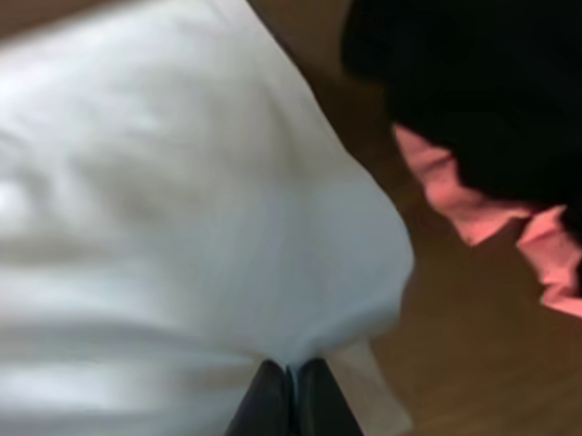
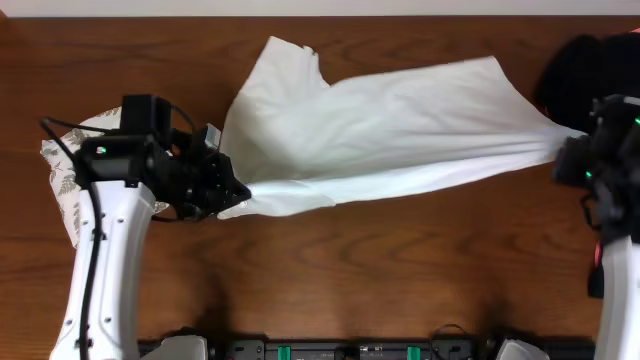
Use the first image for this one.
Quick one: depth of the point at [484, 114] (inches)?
12.6

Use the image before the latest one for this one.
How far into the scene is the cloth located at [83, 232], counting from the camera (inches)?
14.0

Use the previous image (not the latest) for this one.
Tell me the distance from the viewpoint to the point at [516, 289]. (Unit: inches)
12.9

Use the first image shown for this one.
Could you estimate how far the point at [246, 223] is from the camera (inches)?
13.6

